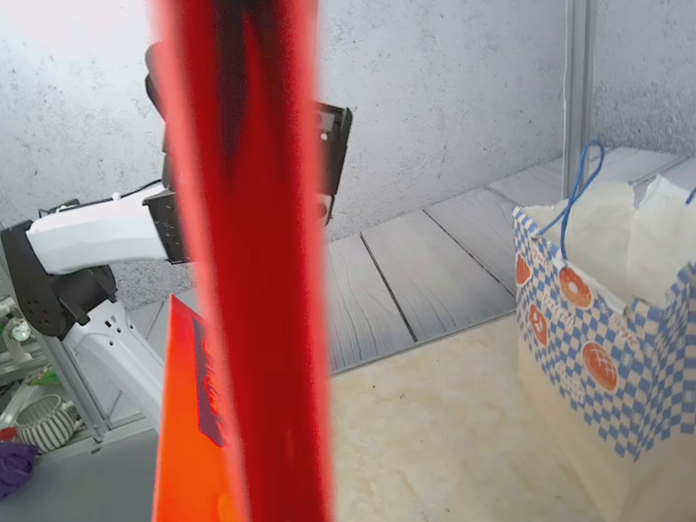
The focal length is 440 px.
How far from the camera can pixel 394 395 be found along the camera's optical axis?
2.351 feet

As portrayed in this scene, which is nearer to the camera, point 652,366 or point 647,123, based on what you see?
point 652,366

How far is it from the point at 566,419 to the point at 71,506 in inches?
28.40

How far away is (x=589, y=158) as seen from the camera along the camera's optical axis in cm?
85.3

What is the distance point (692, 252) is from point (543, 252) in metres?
0.146

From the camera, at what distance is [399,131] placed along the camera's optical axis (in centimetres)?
77.7

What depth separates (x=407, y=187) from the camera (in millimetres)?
816

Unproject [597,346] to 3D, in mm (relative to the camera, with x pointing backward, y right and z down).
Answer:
(-456, 238, 80)

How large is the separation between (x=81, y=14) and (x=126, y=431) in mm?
628

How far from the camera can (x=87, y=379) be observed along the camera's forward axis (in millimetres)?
748

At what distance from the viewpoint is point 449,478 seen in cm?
56.4

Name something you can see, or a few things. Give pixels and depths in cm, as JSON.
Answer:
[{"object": "blue-and-white checked bag", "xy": [661, 366], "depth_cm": 42.9}]

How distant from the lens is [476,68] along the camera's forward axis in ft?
2.562

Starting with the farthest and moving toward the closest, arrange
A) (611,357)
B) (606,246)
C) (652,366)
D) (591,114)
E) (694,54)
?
(591,114)
(694,54)
(606,246)
(611,357)
(652,366)

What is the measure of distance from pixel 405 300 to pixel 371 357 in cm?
12.6

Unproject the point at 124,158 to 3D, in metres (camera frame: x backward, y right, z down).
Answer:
(-0.654, -0.343, -0.144)

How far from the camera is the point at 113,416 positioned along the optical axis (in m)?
0.778
